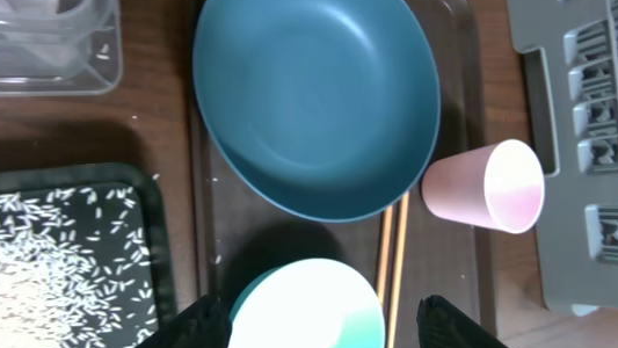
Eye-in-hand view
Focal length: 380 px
Camera-to-surface at (52, 193) range, in cm? Return JSON.
=> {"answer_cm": 23.1}
closer to camera: the surface at (285, 26) or the surface at (150, 156)? Return JSON.
=> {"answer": "surface at (150, 156)"}
What's the distance between the surface at (580, 220) and the surface at (392, 342), in cm? Return JSON.
=> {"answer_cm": 25.3}
Tell me which of the surface at (392, 342) and the surface at (99, 89) sits nearer to the lens. Return JSON.
=> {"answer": "surface at (99, 89)"}
How far from the camera would you say the surface at (580, 220) is, in cm? Return JSON.
=> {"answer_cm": 40.0}
